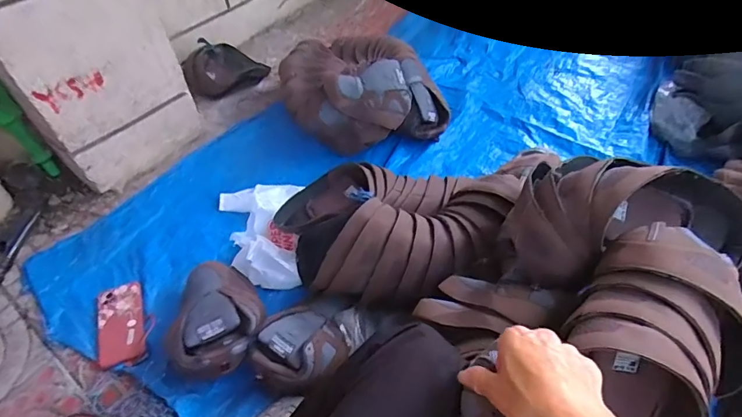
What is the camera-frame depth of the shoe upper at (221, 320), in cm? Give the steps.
Opposite edges: (233, 268), (192, 378)
True size across the line of sight ≈ 20.5 cm
Size in pixels = √((233 − 192)² + (378 − 268)²) = 117 px
Focal length ≈ 440 px
Distance = focal length × true size ÷ size in pixels = 440 × 20.5 ÷ 117 = 77.1 cm
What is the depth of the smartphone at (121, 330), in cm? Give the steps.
Opposite edges: (119, 285), (122, 363)
True size across the line of sight ≈ 14.6 cm
Size in pixels = √((122 − 119)² + (363 − 285)²) = 78 px
Distance = focal length × true size ÷ size in pixels = 440 × 14.6 ÷ 78 = 82.4 cm
